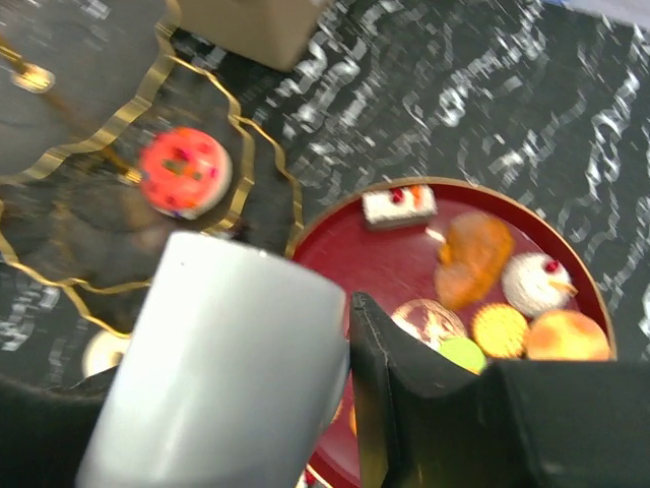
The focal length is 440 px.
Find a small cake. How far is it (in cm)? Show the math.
Location: (399, 207)
Endpoints: (363, 213), (434, 202)
Span in pixels = √((434 − 363)² + (213 − 202)²) = 72 px
Physical span ≈ 6.6 cm
Depth = focal length × physical span / span in pixels = 440 × 6.6 / 72 = 40.3 cm
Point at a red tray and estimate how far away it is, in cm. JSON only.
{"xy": [381, 263], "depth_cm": 43.2}
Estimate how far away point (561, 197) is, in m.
0.436
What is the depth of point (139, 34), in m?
0.226
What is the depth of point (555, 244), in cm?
40.2
